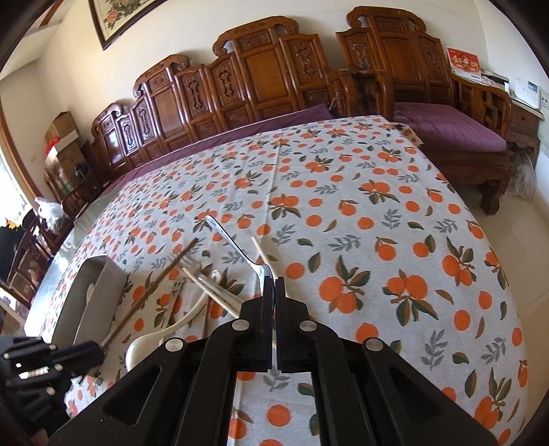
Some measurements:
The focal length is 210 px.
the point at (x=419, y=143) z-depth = 51.7 centimeters
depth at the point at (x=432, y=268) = 17.5 centimeters
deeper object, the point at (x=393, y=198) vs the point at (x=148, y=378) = the point at (x=393, y=198)
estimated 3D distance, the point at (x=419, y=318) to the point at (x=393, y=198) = 17.1 centimeters
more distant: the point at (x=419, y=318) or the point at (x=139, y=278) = the point at (x=139, y=278)
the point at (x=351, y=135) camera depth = 42.7 centimeters
